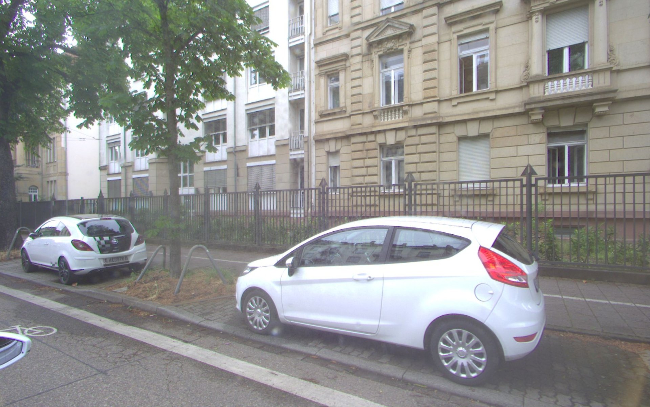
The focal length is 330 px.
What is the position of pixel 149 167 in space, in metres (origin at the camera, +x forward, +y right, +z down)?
(24.64, -13.03, -3.03)

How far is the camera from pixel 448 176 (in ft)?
43.9

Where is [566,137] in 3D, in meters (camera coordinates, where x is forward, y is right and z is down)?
(11.63, 8.44, -2.42)

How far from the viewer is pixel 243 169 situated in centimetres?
1936

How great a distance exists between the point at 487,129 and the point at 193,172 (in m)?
20.0

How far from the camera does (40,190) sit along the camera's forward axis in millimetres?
34150

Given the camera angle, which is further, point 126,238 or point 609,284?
point 126,238

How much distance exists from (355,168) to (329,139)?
2.10 m

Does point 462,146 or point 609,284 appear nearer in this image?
point 609,284

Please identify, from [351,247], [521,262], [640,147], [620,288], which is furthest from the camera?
[640,147]

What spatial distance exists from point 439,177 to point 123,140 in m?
24.5

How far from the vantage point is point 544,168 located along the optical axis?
460 inches

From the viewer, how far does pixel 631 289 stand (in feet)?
18.9

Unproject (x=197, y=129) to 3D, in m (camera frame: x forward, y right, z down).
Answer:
(6.75, -2.60, -1.56)

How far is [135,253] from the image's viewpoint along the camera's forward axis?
8.10 meters

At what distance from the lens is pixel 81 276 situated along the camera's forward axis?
8018 millimetres

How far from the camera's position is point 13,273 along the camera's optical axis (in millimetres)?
8563

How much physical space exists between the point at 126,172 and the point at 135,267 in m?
20.8

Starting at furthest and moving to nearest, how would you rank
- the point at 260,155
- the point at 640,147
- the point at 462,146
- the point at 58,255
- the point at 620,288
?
the point at 260,155 → the point at 462,146 → the point at 640,147 → the point at 58,255 → the point at 620,288

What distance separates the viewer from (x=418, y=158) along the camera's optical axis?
1385cm

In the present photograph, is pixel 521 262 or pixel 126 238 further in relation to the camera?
pixel 126 238

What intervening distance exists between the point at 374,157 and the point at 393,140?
1.09m

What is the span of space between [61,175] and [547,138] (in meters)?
39.2
